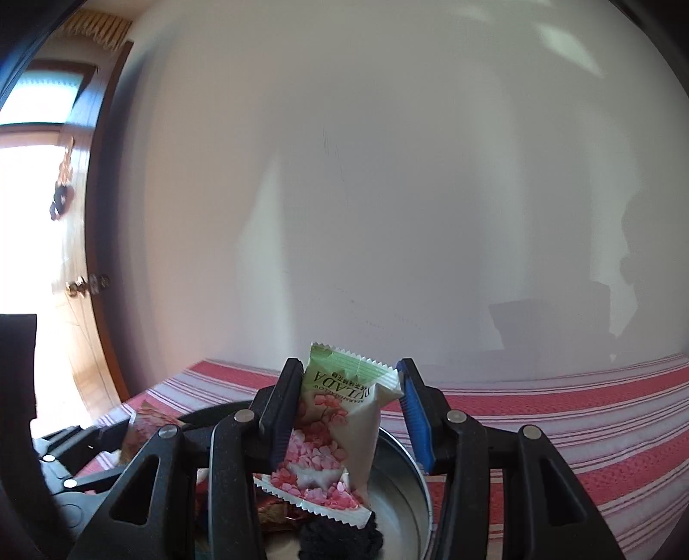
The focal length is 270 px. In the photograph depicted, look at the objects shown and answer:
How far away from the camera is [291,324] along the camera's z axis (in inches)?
20.58

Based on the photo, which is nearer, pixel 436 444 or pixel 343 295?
pixel 436 444

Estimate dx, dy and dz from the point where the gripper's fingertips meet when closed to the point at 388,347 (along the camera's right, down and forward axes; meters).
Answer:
(0.076, 0.057, 0.344)

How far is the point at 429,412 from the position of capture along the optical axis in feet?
0.27

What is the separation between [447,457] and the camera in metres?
0.07

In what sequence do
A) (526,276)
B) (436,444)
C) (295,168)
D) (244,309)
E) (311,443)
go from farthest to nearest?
(244,309) > (295,168) > (526,276) > (311,443) > (436,444)

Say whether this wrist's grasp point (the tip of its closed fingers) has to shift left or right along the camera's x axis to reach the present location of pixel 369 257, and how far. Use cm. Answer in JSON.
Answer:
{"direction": "right", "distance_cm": 3.9}

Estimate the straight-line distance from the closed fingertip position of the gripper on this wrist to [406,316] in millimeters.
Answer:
339

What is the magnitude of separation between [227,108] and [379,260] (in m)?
0.51

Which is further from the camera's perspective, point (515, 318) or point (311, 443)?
point (515, 318)

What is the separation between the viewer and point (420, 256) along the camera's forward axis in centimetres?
42.4

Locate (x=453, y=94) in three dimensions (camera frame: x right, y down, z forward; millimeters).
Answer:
(187, -352, 339)

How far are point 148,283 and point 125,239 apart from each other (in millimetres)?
214

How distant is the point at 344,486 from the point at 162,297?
0.76 meters

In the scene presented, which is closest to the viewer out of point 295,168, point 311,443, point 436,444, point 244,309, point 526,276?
point 436,444

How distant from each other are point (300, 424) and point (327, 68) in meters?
0.58

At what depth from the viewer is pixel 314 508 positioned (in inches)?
3.43

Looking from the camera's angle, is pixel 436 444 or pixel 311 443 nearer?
pixel 436 444

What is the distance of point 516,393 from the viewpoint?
1.260 feet

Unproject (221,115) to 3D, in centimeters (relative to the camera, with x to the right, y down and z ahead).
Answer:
(-29.4, -42.6, 47.1)

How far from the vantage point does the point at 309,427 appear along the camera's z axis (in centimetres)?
10.4

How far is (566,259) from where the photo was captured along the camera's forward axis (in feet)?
1.13

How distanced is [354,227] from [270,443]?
41.0cm

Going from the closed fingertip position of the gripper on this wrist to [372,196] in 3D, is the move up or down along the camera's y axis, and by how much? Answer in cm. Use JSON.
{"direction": "up", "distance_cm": 20.4}

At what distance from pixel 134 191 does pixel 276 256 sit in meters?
0.62

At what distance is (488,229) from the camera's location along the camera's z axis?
380 mm

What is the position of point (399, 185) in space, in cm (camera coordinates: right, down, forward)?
(8.8, -18.2, 40.7)
